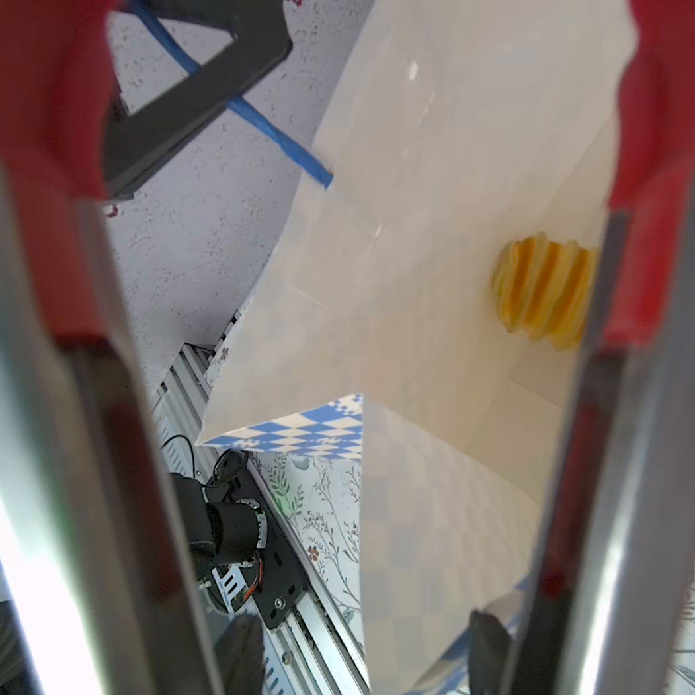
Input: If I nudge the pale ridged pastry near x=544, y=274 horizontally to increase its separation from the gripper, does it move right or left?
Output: right
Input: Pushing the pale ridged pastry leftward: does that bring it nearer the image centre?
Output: yes
